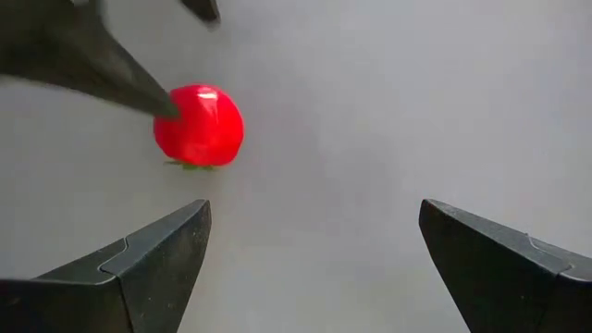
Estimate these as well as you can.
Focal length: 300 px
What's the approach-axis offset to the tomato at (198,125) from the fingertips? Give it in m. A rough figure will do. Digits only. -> 0.11
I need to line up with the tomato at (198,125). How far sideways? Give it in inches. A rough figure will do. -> 3 to the left
